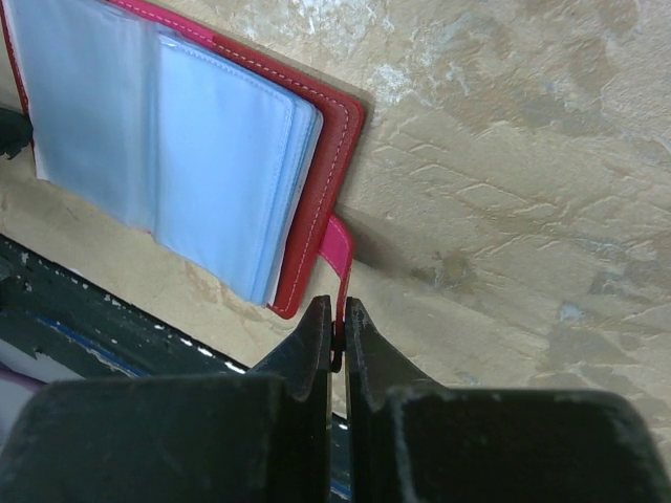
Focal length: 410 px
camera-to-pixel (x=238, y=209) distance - 0.160 meters
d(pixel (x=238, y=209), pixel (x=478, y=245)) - 0.090 meters
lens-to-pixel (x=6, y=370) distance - 0.388 meters
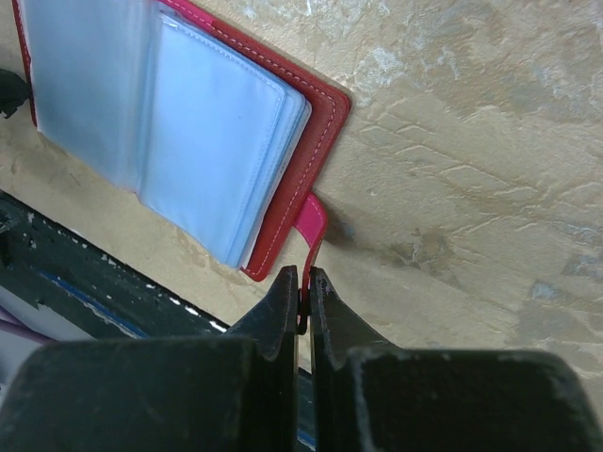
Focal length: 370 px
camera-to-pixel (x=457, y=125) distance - 0.117 meters
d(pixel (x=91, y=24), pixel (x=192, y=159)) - 0.066 meters
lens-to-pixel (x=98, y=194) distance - 0.221 meters
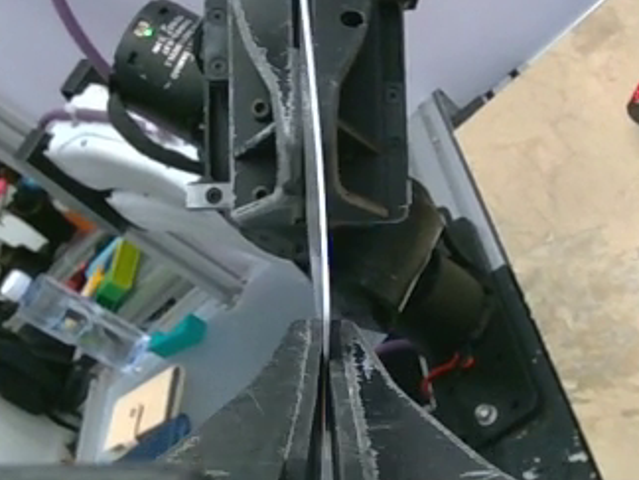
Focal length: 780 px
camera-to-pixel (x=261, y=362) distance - 0.735 meters
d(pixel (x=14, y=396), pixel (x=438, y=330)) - 2.706 meters
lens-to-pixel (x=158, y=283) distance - 1.167 meters
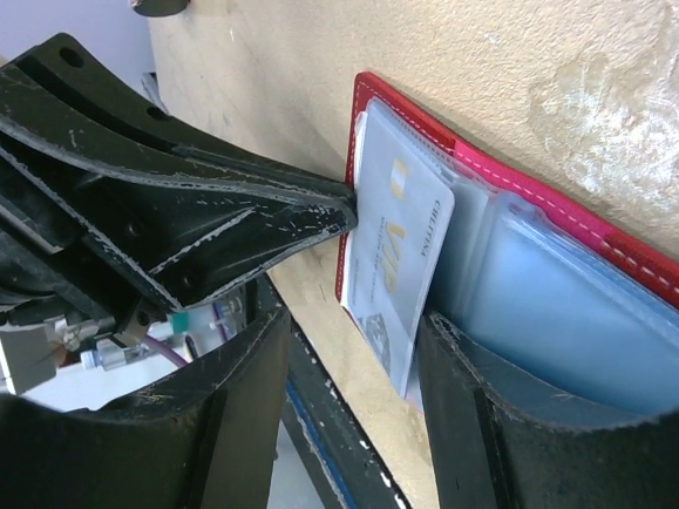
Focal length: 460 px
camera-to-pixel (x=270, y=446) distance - 0.118 meters
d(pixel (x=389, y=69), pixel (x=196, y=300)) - 0.115 meters
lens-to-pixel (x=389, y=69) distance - 0.143 meters
